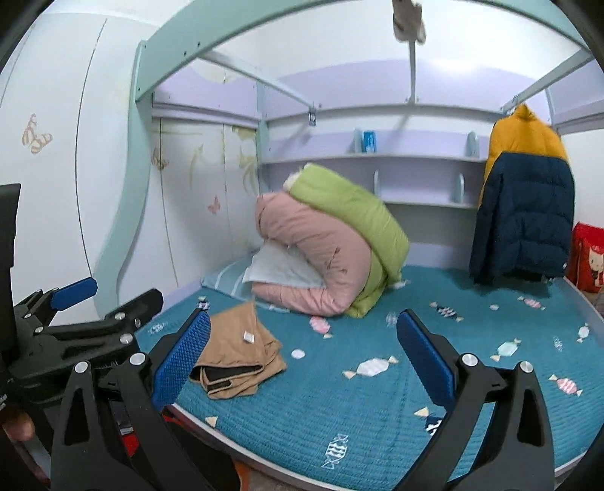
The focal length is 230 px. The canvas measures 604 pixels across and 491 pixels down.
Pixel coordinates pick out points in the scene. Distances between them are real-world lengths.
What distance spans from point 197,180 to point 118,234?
1.510ft

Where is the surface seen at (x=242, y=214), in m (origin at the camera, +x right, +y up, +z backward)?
(-0.351, 0.189, -1.314)

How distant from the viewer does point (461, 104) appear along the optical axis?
2.281 feet

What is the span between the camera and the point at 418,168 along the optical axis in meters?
0.872

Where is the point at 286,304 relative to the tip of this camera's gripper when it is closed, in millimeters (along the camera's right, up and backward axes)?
(-65, -176, -719)

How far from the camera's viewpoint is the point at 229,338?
63.8 centimetres

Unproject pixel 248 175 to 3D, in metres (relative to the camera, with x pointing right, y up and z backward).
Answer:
(-0.330, 0.430, -1.318)

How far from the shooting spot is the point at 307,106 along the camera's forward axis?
3.336ft

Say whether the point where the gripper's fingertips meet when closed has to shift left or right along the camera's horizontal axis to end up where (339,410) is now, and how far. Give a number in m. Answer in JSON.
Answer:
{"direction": "right", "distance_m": 0.085}

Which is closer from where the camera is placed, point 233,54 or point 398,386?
point 398,386

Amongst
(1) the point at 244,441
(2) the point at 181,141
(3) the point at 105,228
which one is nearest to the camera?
(1) the point at 244,441

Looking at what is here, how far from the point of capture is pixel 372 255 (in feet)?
2.304

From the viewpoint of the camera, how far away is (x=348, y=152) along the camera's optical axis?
39.84 inches

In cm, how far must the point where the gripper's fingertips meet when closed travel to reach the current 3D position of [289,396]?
52.5

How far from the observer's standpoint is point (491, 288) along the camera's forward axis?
2.756 feet

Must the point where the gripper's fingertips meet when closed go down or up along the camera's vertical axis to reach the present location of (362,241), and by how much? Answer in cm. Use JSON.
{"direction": "up", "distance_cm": 5.3}

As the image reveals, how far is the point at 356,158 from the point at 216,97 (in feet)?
2.591

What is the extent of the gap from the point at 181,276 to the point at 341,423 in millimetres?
893

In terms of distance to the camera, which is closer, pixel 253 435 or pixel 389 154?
pixel 253 435

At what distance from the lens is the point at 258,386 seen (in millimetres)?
545

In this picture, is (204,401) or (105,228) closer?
(204,401)

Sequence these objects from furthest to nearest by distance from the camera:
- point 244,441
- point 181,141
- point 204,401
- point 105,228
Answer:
1. point 181,141
2. point 105,228
3. point 204,401
4. point 244,441

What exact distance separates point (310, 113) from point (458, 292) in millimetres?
1100

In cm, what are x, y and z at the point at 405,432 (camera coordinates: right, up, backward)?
(23.0, -41.8, -36.4)

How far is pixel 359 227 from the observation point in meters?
0.712

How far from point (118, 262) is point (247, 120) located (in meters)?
1.039

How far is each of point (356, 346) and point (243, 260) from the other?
0.760 metres
